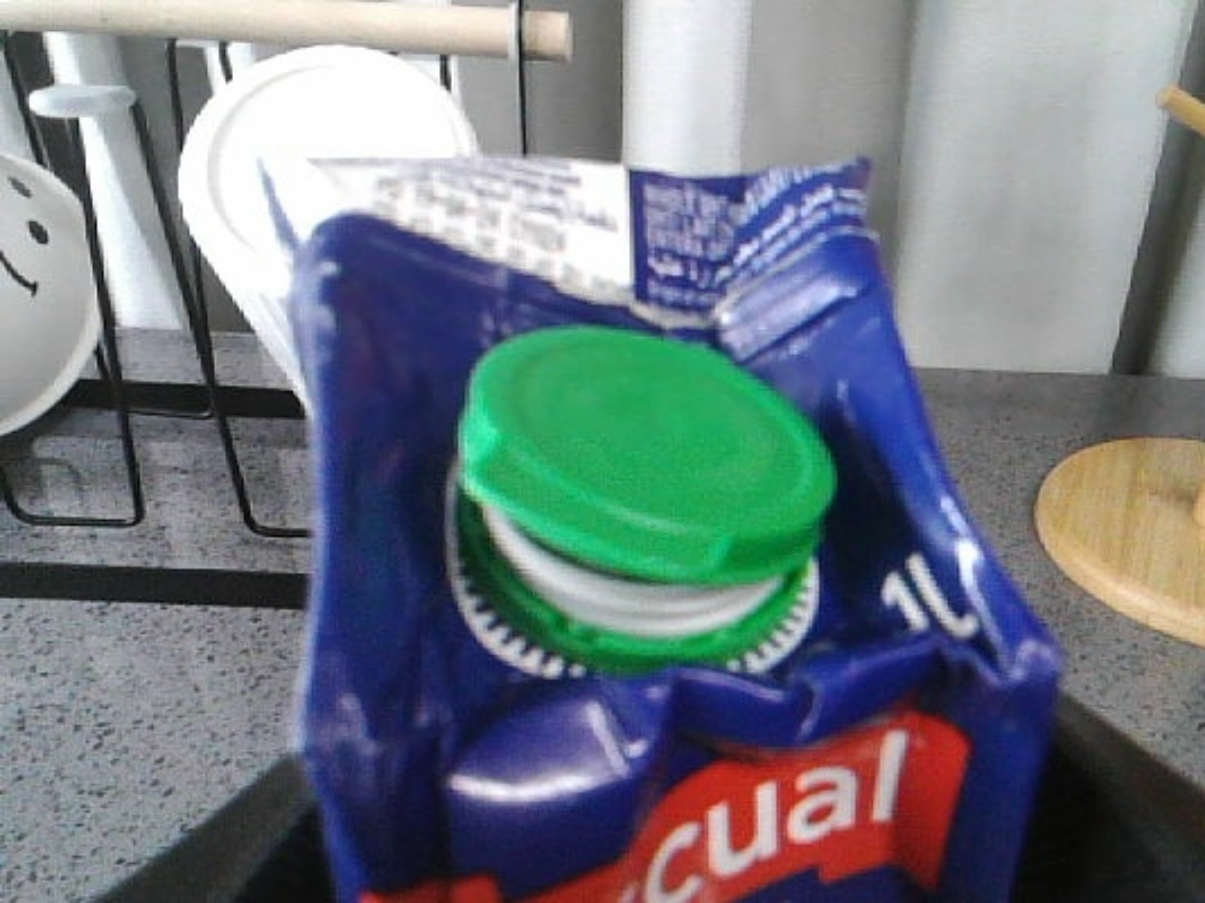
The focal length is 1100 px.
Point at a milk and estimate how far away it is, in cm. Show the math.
Pixel: (657, 680)
Edge pixels: (310, 620), (1034, 620)
Size in the image = 1034 - 310 = 724 px
True size ≈ 5.1 cm
Depth = focal length * true size / size in the image = 1100 * 5.1 / 724 = 7.7 cm
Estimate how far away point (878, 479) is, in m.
0.095
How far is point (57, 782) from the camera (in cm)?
30.0
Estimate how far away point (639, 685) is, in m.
0.077
